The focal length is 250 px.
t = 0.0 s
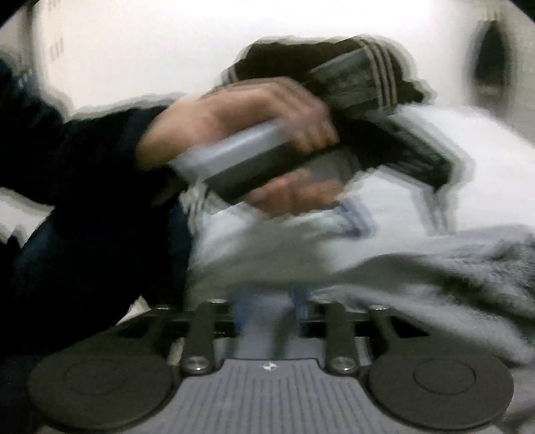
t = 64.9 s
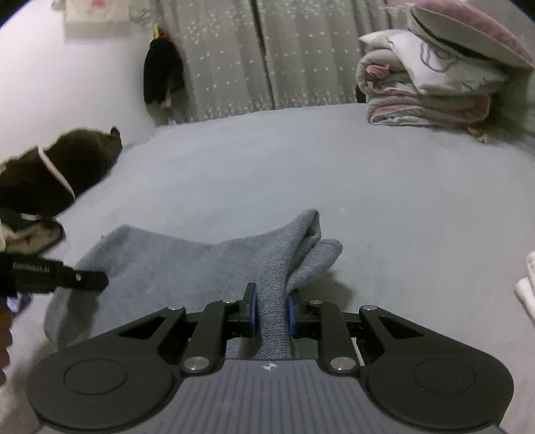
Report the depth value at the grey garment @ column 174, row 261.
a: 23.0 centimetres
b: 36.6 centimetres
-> a
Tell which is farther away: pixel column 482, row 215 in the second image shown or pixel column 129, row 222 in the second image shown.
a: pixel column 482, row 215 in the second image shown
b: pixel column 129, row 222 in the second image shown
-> b
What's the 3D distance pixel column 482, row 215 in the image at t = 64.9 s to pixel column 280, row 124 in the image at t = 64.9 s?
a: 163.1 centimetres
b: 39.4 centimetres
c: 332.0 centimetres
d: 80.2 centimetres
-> d
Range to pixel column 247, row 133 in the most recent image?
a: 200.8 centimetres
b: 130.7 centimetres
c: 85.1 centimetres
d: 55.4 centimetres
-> c
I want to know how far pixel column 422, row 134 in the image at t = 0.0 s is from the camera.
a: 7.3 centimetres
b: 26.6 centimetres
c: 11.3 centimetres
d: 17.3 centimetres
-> c
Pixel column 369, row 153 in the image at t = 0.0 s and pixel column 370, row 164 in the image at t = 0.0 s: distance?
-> 0.8 centimetres
